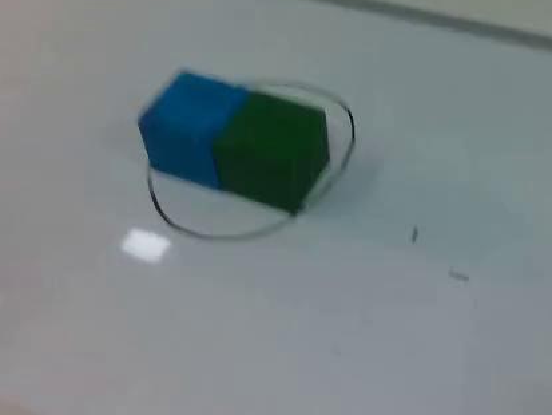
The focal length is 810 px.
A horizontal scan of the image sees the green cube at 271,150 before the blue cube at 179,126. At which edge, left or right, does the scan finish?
left

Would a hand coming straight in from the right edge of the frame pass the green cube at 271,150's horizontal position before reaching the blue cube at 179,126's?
yes

